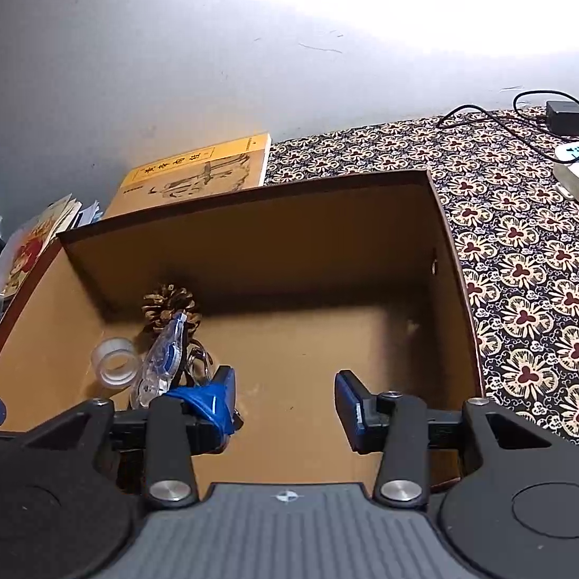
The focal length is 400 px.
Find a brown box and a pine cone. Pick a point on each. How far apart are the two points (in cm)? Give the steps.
Brown box: pixel (309, 280), depth ≈ 32.7 cm
Pine cone: pixel (171, 299), depth ≈ 32.1 cm
Gap across the image ≈ 11.6 cm
Depth gap = 32.7 - 32.1 = 0.6 cm
Total distance = √(gap across the image² + depth gap²) = √(11.6² + 0.6²) = 11.6 cm
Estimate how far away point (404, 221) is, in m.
0.271
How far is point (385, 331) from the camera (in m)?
0.292
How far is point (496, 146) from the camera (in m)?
0.433
